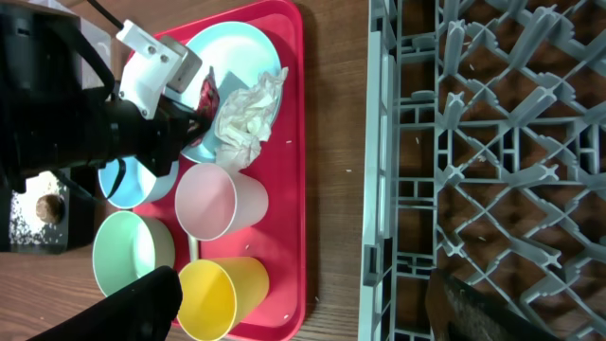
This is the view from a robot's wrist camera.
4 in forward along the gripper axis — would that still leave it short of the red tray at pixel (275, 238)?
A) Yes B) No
A

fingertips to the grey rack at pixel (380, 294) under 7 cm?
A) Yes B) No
B

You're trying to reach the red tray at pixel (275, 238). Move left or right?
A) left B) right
A

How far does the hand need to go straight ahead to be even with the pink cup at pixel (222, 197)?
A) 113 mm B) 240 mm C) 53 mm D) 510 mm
B

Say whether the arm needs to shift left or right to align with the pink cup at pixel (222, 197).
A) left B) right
A

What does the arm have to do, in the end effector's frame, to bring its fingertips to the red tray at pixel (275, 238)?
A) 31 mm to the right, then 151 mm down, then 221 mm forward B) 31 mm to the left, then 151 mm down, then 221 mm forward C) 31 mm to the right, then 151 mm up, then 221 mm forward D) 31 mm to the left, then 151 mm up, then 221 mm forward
B

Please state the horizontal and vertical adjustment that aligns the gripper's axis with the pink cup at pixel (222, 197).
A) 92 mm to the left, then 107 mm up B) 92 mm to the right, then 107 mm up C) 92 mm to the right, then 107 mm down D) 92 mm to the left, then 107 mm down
D

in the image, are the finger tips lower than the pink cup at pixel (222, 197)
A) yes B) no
A

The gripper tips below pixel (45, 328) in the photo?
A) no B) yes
A

